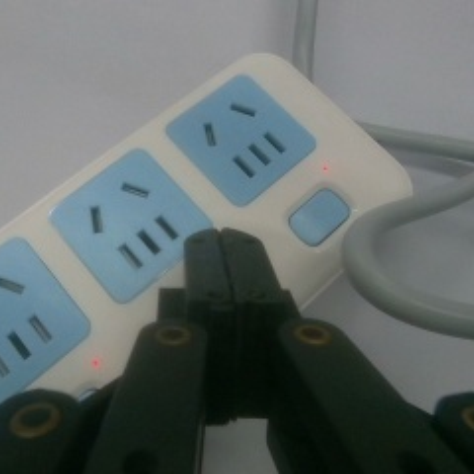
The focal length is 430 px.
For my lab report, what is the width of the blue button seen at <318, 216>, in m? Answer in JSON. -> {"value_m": 0.011}
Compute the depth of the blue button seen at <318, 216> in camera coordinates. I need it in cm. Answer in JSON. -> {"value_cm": 12.0}
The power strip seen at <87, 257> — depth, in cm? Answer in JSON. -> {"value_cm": 11.3}
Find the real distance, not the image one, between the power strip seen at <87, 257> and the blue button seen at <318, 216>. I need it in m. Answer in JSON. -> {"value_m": 0.064}
